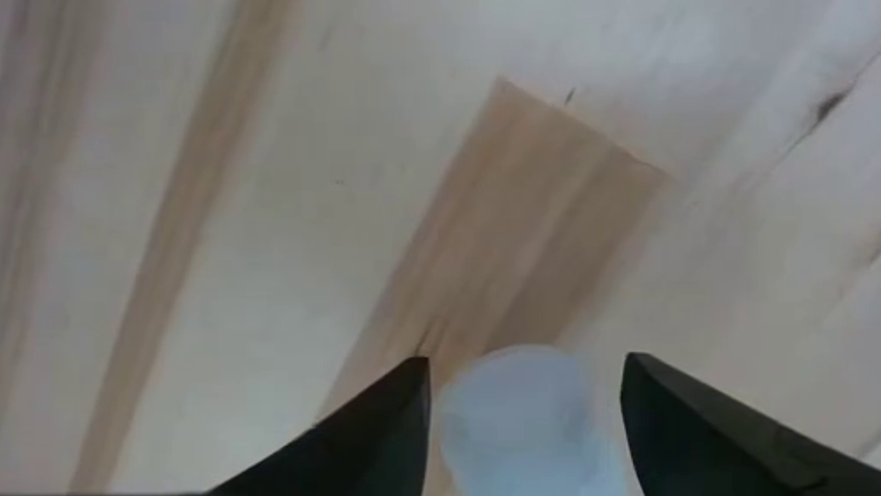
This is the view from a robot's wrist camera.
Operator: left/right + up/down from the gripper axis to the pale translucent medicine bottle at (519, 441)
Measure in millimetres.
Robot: Left: 1 mm, down: 15 mm
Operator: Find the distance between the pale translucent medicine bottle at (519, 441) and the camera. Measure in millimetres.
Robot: 116 mm
